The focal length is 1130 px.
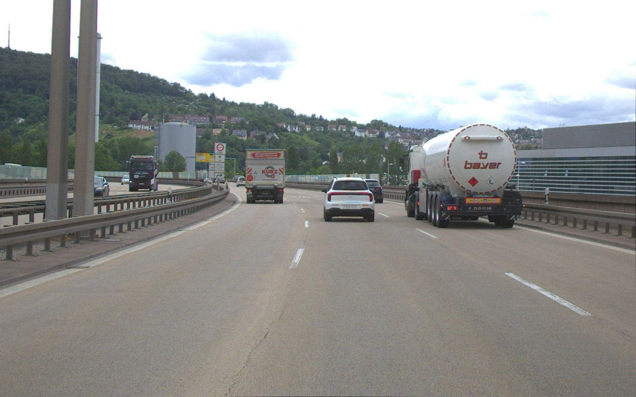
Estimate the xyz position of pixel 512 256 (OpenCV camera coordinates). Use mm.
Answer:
(4008, 1255, 23103)

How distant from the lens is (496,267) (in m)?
20.1

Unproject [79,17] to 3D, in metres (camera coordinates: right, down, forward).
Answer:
(-5.58, -4.16, 26.86)

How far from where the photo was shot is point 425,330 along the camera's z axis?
37.8 ft

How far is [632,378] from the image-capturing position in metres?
8.87

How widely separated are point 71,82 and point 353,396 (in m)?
19.8

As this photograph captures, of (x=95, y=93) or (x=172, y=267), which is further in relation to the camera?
(x=95, y=93)

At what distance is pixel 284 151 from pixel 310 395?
64.5 meters

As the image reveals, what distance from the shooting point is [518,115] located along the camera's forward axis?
3531cm

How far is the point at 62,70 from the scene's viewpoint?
86.9ft

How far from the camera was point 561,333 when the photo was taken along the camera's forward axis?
37.4 ft

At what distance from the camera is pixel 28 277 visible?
17.0m

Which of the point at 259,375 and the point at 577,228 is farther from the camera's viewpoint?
the point at 577,228

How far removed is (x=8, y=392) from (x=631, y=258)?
1681cm

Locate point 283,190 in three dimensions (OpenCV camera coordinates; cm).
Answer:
(-210, -24, 7330)

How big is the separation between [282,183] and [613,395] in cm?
6434

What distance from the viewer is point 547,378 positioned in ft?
28.8

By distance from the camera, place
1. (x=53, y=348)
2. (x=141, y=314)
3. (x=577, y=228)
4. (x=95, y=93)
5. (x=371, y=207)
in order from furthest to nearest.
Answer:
(x=371, y=207), (x=577, y=228), (x=95, y=93), (x=141, y=314), (x=53, y=348)

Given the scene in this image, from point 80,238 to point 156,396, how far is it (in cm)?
1839

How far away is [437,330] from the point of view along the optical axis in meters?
11.5

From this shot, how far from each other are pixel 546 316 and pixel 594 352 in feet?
9.00

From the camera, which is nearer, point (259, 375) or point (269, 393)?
point (269, 393)

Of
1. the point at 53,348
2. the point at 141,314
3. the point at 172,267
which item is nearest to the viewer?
the point at 53,348
